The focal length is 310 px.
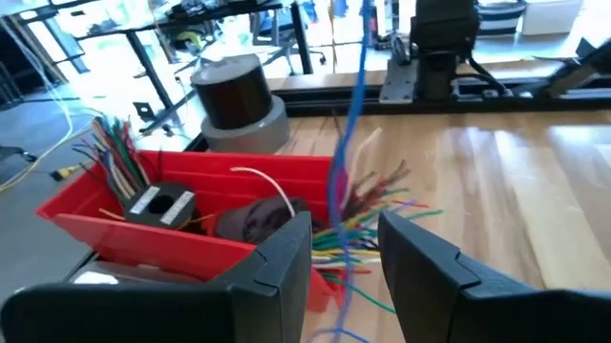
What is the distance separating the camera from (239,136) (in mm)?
431

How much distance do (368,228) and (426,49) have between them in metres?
0.300

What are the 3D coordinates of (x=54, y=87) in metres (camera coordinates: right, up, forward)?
(-2.889, 0.999, 3.478)

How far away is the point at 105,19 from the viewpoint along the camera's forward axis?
2062 millimetres

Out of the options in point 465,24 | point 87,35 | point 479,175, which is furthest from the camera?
point 87,35

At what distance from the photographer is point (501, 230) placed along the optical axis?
0.289 metres

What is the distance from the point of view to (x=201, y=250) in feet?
0.757

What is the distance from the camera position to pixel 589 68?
0.373 m

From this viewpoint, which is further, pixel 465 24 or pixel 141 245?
pixel 465 24

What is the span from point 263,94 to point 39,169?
8.689ft

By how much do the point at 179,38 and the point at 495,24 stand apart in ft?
8.824

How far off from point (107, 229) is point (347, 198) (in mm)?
208

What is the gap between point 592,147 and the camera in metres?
0.345

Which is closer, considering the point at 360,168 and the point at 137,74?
the point at 360,168

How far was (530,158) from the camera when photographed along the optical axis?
1.151 ft

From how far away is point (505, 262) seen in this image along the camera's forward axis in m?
0.264

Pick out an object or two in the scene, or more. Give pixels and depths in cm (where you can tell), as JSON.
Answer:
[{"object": "blue strand", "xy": [336, 206]}, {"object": "small dark block", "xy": [163, 206], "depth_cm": 30.5}, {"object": "red bin", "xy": [191, 206], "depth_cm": 30.7}]

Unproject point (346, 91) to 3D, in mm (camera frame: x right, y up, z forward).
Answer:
(66, 144, 536)
